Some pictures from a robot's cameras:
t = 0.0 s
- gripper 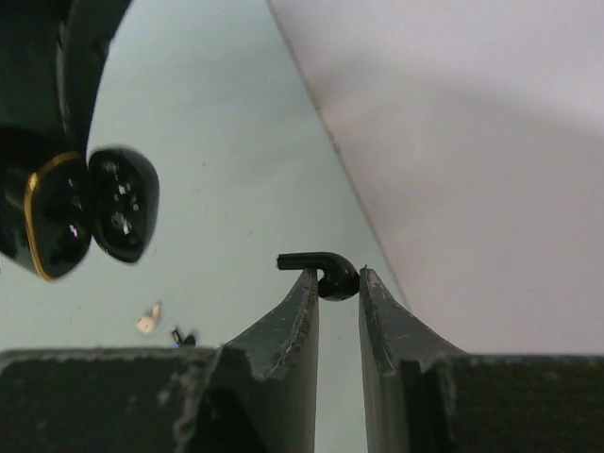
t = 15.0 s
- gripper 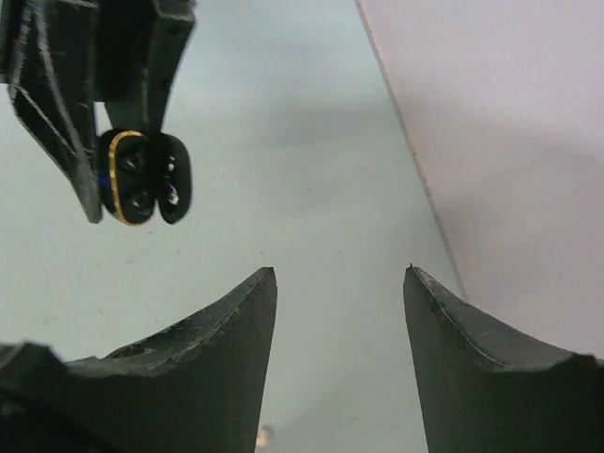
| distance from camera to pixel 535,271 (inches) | 25.1 |
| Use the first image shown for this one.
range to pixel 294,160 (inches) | 24.8 |
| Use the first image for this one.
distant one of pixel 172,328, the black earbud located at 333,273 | pixel 172,328 |
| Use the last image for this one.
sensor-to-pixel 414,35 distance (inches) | 27.6 |
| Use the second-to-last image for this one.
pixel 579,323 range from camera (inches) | 23.2 |
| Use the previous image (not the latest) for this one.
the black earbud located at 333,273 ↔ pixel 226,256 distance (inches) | 15.3 |
